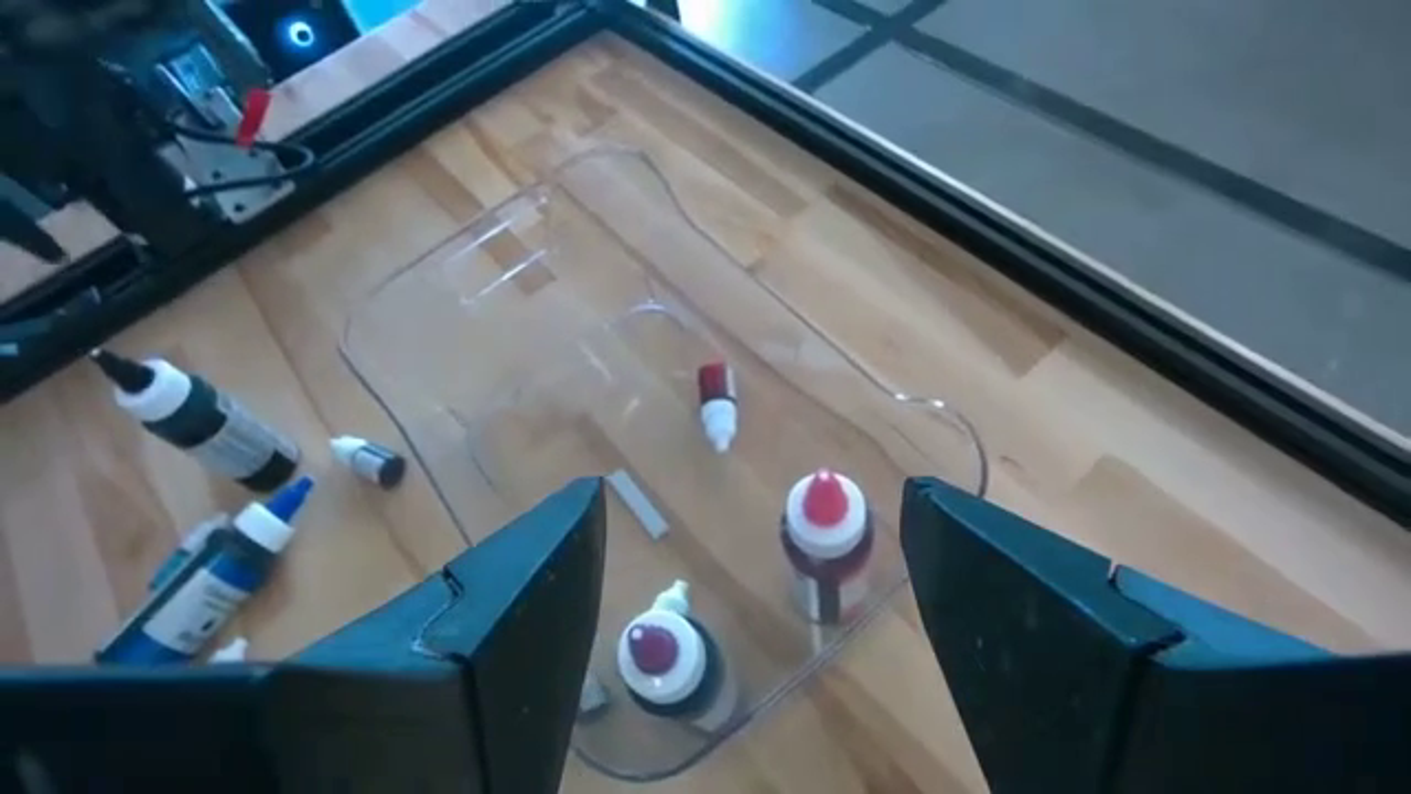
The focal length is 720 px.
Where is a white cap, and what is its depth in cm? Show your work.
Location: (825, 541)
Edges: (826, 470), (826, 559)
Size in pixels = 559 - 470 = 89 px
Physical size ≈ 3.1 cm
Depth = focal length * physical size / size in pixels = 720 * 3.1 / 89 = 25.1 cm
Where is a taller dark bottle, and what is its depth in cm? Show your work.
Location: (184, 409)
Edges: (172, 445), (211, 384)
Size in pixels = sqrt((211 - 172)^2 + (445 - 384)^2) = 72 px
Physical size ≈ 3.5 cm
Depth = focal length * physical size / size in pixels = 720 * 3.5 / 72 = 35.0 cm
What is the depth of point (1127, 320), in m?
0.368
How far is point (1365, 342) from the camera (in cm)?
132.5
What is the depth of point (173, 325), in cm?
49.4
